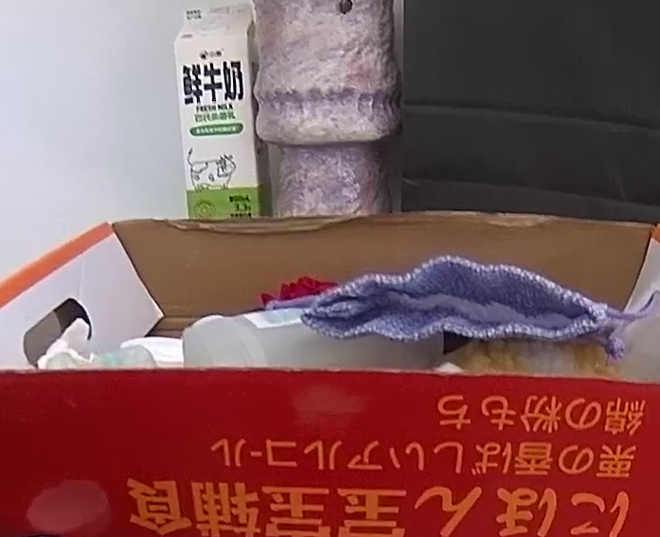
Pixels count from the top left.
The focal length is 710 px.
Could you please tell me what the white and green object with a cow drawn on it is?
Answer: A milk carton
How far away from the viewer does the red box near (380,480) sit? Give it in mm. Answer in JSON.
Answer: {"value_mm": 194}
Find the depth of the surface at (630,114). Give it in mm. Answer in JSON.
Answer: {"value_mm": 519}
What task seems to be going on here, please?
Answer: Possibly packing or unpacking a box
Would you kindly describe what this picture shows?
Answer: An open red cardboard box with upside-down orange lettering holds a blue knitted pouch and other items, with a milk carton and a mottled purplish column behind it.
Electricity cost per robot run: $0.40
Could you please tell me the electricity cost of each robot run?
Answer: $0.40
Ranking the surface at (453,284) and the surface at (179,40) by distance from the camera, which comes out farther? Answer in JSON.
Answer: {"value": "surface at (179,40)"}
